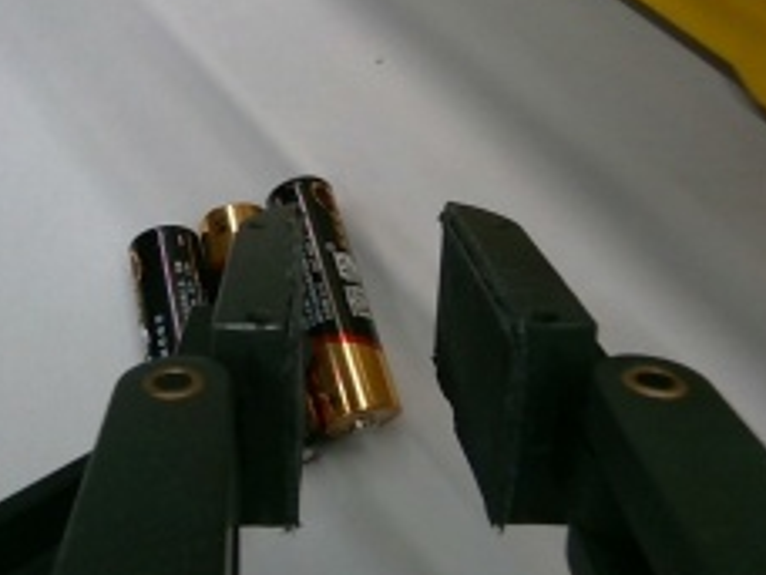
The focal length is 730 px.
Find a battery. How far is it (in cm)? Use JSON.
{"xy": [351, 378], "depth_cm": 12.1}
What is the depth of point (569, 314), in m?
0.075
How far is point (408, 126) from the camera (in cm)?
16.7
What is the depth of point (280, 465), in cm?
7.7
